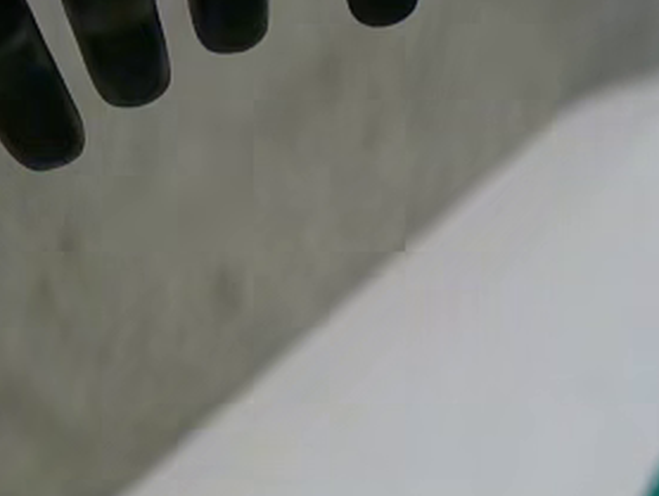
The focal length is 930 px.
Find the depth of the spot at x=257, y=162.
Approximately 29.9 in.
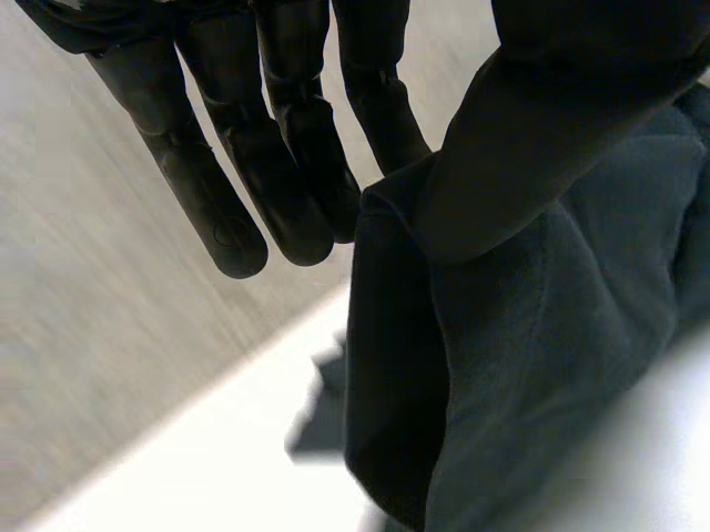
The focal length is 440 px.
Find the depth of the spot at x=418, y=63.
Approximately 35.7 in.
